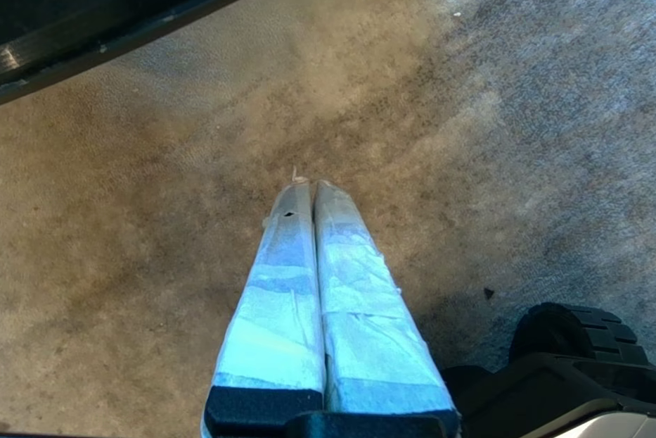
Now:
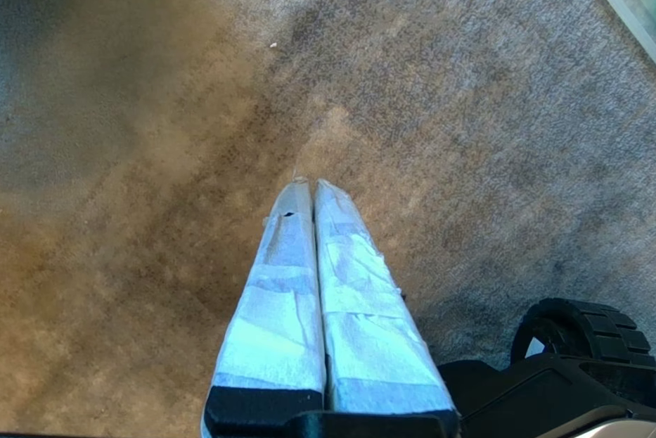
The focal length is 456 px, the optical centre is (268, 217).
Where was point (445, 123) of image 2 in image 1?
[584, 138]
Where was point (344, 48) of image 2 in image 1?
[518, 38]
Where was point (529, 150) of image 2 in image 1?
[650, 186]
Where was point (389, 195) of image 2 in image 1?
[511, 190]
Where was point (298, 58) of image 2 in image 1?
[474, 35]
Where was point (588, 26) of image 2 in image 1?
out of view
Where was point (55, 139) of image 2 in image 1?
[217, 37]
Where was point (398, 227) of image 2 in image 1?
[509, 222]
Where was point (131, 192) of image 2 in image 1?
[273, 112]
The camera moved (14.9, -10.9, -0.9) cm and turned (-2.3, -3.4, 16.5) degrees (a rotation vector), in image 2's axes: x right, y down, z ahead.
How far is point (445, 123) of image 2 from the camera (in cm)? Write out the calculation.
Same point in image 1: (584, 138)
Lens distortion: small
With the camera's turn undone = (584, 138) rotated by (2.3, 3.4, -16.5) degrees = (589, 20)
Parallax in x = 589 - 445 = 144 px
Pixels from centre = 589 - 268 = 321 px
Depth = (focal length * move right - pixels from centre * move ahead) / parallax = (456 * 14.9 - 321 * (-0.9)) / 144 = (6794.4 - (-288.9)) / 144 = 7083.3 / 144 = 49.2 cm
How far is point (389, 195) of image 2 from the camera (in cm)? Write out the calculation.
Same point in image 1: (511, 190)
Lens distortion: small
With the camera's turn undone = (511, 190) rotated by (2.3, 3.4, -16.5) degrees = (527, 96)
Parallax in x = 527 - 389 = 138 px
Pixels from centre = 527 - 268 = 259 px
Depth = (focal length * move right - pixels from centre * move ahead) / parallax = (456 * 14.9 - 259 * (-0.9)) / 138 = (6794.4 - (-233.1)) / 138 = 7027.5 / 138 = 50.9 cm
